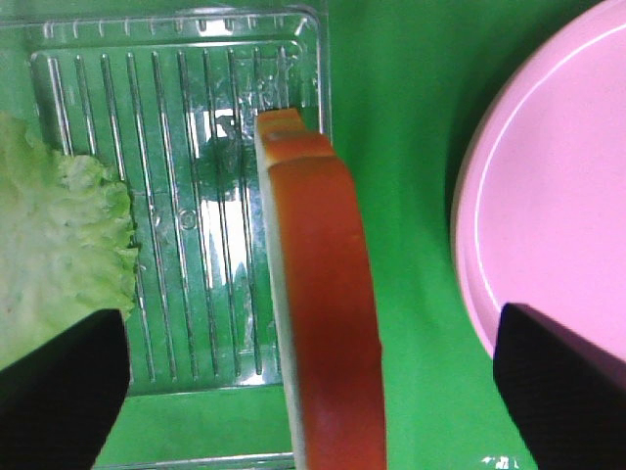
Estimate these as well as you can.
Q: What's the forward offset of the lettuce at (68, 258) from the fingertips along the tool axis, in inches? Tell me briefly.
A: The approach-axis offset between the TCP and the lettuce at (68, 258) is 3.9 inches.
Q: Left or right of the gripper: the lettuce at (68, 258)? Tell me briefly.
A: With the gripper as reference, the lettuce at (68, 258) sits to the left.
